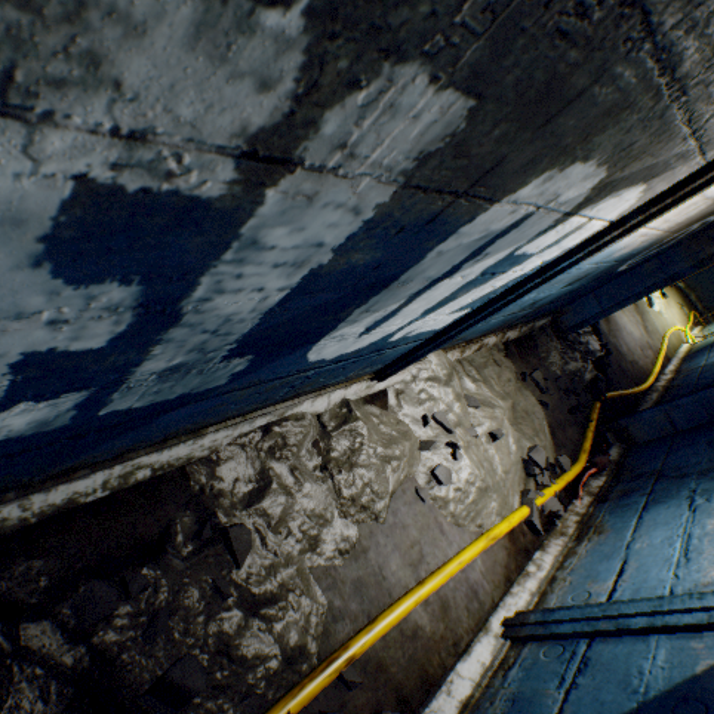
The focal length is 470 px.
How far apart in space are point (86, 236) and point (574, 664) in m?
2.63

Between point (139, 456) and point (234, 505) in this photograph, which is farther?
point (234, 505)

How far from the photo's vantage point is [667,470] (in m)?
4.09

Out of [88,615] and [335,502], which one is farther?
[335,502]

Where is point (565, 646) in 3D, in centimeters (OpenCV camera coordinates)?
(104, 146, 234)

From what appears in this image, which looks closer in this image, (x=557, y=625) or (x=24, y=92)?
(x=24, y=92)

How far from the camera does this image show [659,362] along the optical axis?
8.69m

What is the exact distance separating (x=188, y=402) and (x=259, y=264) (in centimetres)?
76

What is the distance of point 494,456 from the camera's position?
3509mm

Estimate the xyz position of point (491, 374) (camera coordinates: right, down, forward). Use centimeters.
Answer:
(115, 16, 414)

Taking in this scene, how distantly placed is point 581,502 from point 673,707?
8.33 feet

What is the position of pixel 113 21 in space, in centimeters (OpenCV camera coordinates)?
(-17, -23, 34)

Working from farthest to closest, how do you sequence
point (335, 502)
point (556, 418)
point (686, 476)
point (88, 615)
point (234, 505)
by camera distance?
point (556, 418), point (686, 476), point (335, 502), point (234, 505), point (88, 615)

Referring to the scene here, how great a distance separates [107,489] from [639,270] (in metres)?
5.28

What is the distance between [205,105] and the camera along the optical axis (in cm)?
45

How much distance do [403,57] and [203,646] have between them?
1.86m

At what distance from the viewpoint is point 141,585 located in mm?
1616

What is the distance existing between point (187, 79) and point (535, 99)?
0.55m

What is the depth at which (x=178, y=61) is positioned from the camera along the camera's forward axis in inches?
15.5

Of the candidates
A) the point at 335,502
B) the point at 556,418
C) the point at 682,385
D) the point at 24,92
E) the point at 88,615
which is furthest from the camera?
the point at 682,385

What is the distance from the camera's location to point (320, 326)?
4.39 ft

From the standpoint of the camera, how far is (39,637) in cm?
133

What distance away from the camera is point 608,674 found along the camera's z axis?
6.60 feet
